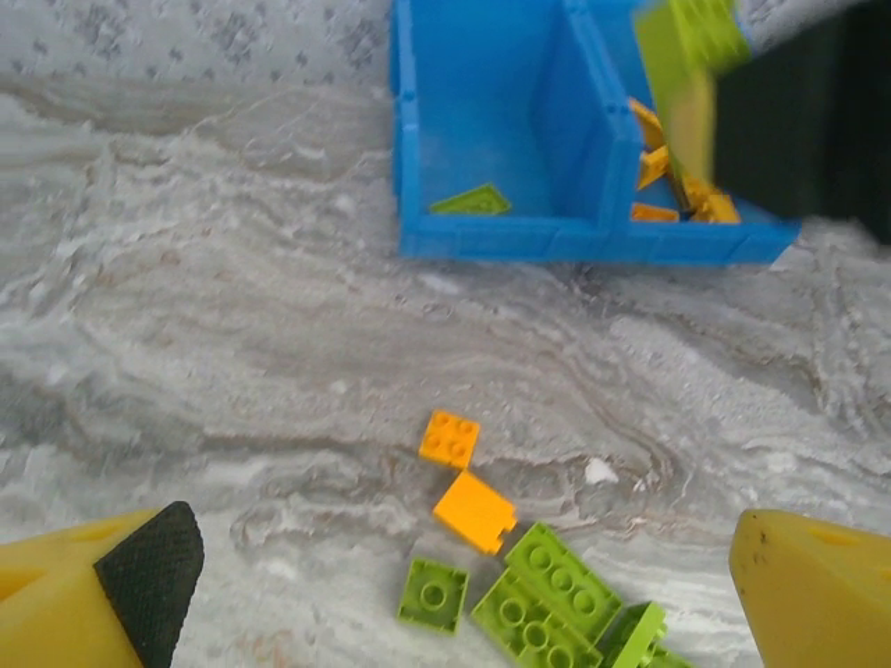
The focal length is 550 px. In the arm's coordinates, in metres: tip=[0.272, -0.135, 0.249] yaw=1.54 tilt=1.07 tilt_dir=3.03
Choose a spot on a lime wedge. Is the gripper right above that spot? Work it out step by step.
Lime wedge: at (471, 202)
Going straight down, the gripper lands at: (396, 659)
Error right in the picture: about 0.038 m
Error up in the picture: about 0.324 m
Picture right, in the arm's axes = (cos(yaw), sin(yaw)) = (cos(1.54), sin(1.54)) = (0.031, 1.000)
Picture up, in the arm's axes = (-sin(yaw), cos(yaw)) = (-1.000, 0.031)
Move = error right * picture right + error up * picture up = 0.038 * (0.031, 1.000) + 0.324 * (-1.000, 0.031) = (-0.323, 0.048) m
New position = tip + move = (0.272, -0.135) + (-0.323, 0.048) = (-0.051, -0.087) m
Length of the move = sqrt((-0.323)^2 + 0.048^2) = 0.327 m
Lined up (within 0.02 m)? 0.327 >= 0.02, so no
